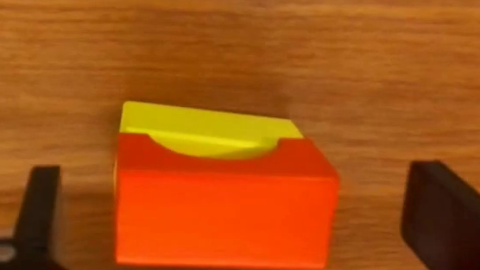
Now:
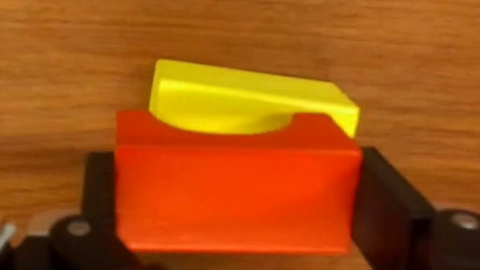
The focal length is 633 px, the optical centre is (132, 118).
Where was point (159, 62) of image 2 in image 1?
[125, 103]
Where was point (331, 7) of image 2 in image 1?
[287, 48]
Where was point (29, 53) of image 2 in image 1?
[1, 98]
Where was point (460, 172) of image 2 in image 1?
hidden
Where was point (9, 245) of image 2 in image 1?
on the gripper
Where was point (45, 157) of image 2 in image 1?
[19, 194]
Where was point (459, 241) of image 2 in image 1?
on the gripper
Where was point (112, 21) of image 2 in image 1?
[80, 65]
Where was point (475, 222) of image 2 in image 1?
on the gripper
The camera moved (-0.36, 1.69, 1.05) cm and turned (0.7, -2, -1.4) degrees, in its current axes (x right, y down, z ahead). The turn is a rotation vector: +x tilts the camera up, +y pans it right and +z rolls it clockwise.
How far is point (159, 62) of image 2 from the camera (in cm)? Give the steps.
In image 1: (125, 103)
Lens distortion: small
With the camera's turn undone = (125, 103) rotated by (-0.7, 2, 1.4) degrees = (147, 111)
Parallax in y = 111 - 62 = 49 px
Pixels from centre = 111 - 118 = -7 px
Depth = (focal length * move down - pixels from centre * move ahead) / parallax = (633 * 1.69 - (-7) * 1.05) / 49 = (1069.77 - (-7.35)) / 49 = 1077.12 / 49 = 22.0 cm
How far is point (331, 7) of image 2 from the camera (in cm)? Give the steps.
In image 1: (287, 48)
Lens distortion: small
With the camera's turn undone = (287, 48) rotated by (-0.7, 2, 1.4) degrees = (312, 59)
Parallax in y = 59 - 7 = 52 px
Pixels from centre = 59 - 118 = -59 px
Depth = (focal length * move down - pixels from centre * move ahead) / parallax = (633 * 1.69 - (-59) * 1.05) / 52 = (1069.77 - (-61.95)) / 52 = 1131.72 / 52 = 21.8 cm
